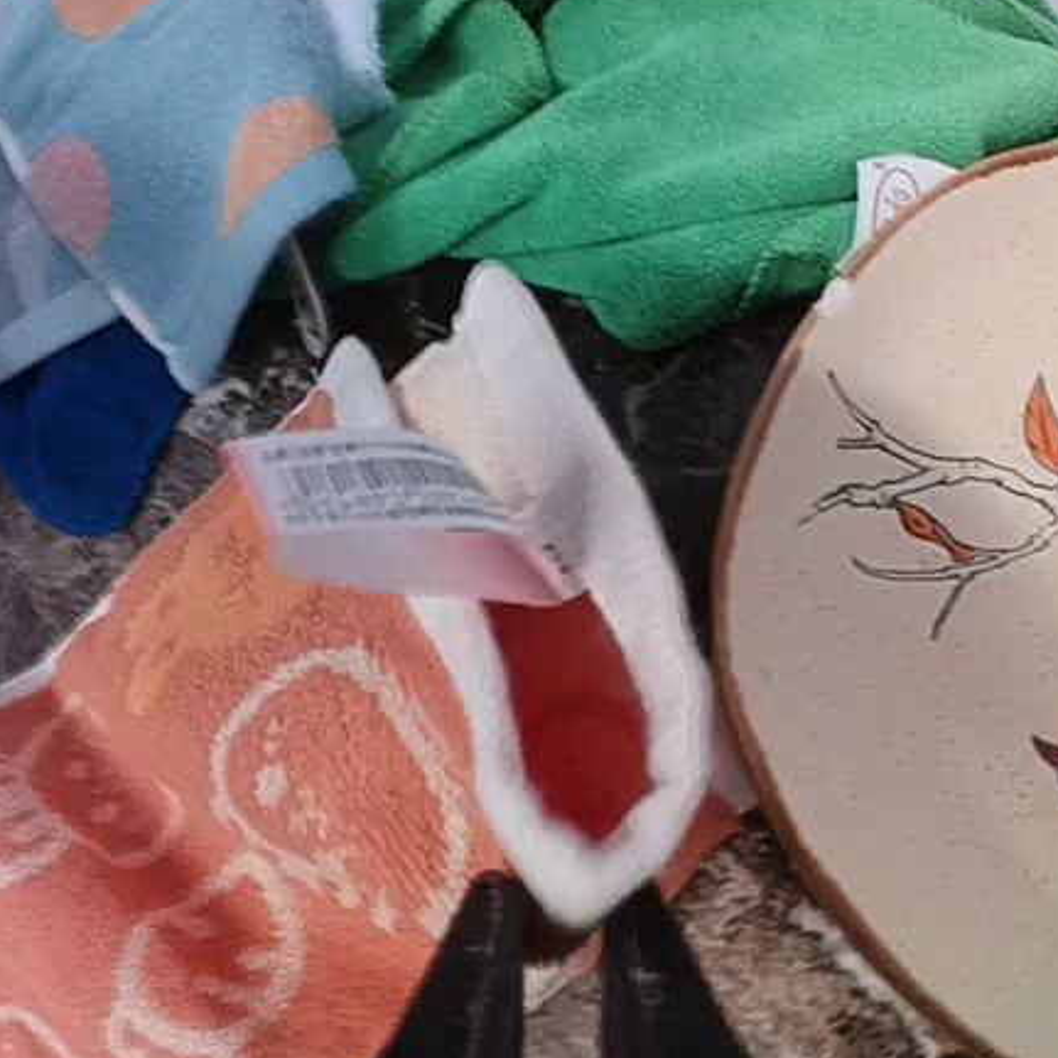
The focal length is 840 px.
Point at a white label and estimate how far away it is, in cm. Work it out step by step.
Location: (371, 511)
Opposite edges: (397, 590), (411, 433)
Size in the image = √((411 - 397)² + (590 - 433)²) = 158 px
Physical size ≈ 1.7 cm
Distance from the camera = focal length · physical size / size in the image = 840 · 1.7 / 158 = 9.0 cm
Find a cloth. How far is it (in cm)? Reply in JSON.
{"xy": [649, 94], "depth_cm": 18.6}
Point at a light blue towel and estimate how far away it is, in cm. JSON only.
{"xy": [175, 40], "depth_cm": 20.9}
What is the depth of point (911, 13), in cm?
18.9
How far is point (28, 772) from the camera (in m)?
0.161
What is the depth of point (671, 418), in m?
0.186
